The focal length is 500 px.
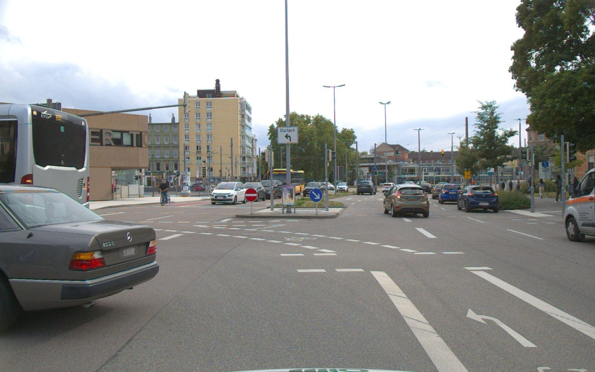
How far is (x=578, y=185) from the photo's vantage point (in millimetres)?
13246

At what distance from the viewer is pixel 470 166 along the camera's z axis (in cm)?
4570

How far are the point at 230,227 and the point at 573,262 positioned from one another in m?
10.8

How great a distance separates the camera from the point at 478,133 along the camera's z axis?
34.4 meters

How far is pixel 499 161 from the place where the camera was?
111ft

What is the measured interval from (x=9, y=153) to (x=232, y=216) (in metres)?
11.6

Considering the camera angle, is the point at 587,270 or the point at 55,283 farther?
the point at 587,270

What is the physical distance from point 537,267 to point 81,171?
442 inches

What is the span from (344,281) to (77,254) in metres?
4.27

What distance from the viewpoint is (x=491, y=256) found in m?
10.6

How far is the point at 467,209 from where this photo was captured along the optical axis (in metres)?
27.4

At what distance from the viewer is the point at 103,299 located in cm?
472

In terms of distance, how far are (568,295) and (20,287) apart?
6.77m

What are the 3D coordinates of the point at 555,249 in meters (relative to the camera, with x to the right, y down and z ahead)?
(6.01, 1.50, 11.86)

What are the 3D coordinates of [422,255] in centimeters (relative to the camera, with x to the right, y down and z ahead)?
(258, 149, 1075)

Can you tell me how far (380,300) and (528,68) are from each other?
3258 cm

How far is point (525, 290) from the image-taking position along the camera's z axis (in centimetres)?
721

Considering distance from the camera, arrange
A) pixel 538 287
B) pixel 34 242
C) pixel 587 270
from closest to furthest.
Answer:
1. pixel 34 242
2. pixel 538 287
3. pixel 587 270

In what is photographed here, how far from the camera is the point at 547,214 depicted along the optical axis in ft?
77.3

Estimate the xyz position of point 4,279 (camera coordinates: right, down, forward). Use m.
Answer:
(-2.88, 0.89, 4.83)

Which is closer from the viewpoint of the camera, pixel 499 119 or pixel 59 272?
pixel 59 272

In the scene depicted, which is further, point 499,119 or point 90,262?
point 499,119

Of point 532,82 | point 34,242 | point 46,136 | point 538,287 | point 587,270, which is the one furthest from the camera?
point 532,82
